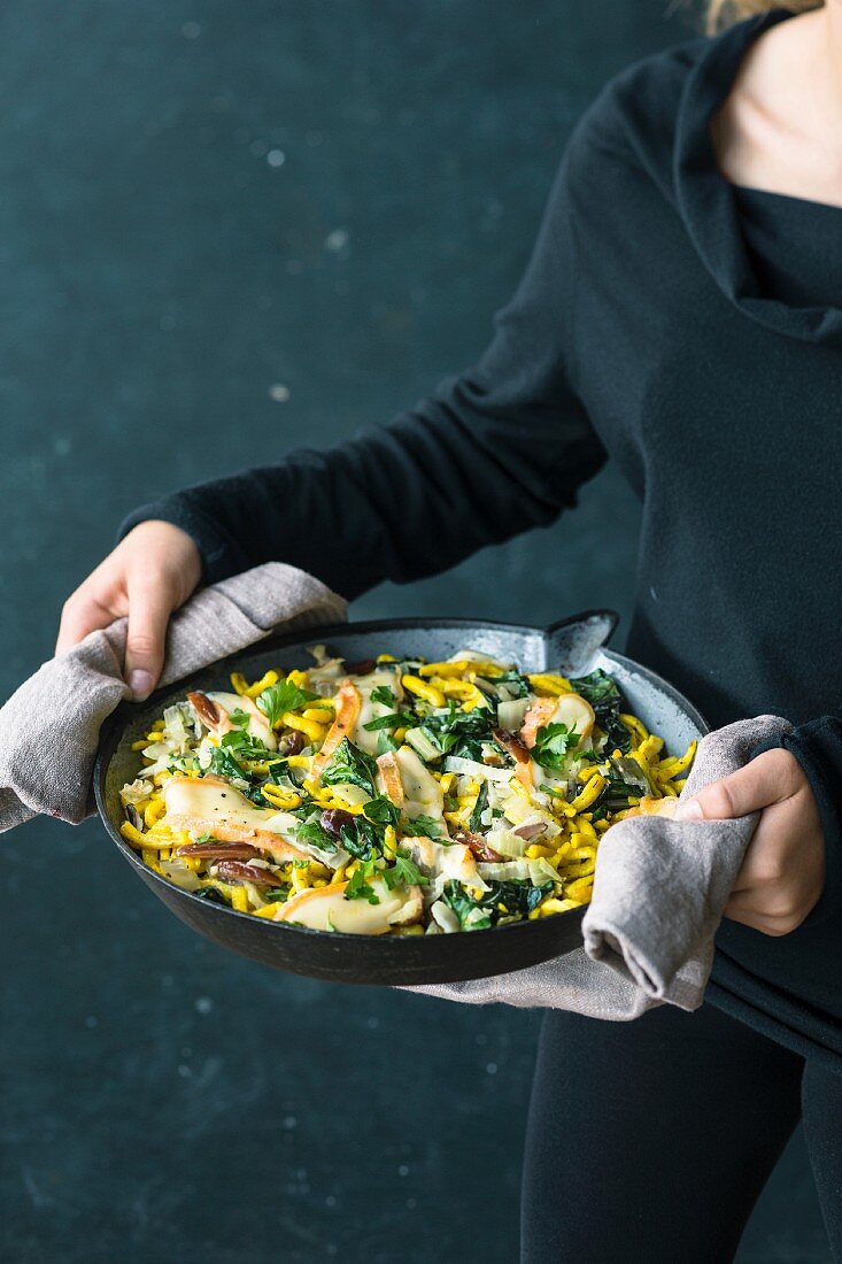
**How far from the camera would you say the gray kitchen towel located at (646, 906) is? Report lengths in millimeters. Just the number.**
848

